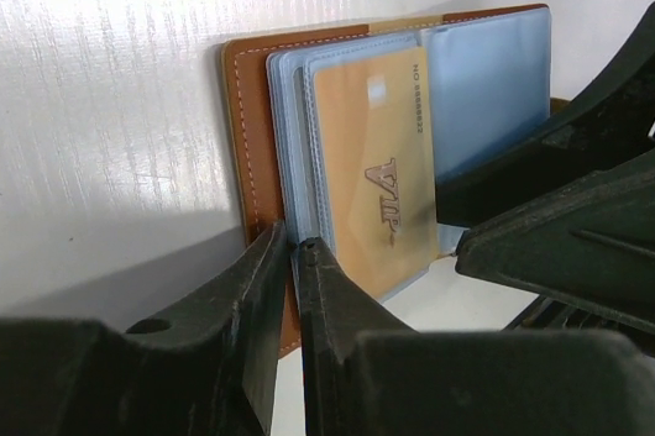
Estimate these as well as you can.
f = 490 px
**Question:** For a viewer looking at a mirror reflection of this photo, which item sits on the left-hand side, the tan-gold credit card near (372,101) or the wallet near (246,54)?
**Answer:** the tan-gold credit card

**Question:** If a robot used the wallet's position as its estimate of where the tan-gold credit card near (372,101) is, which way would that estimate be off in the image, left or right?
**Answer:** left

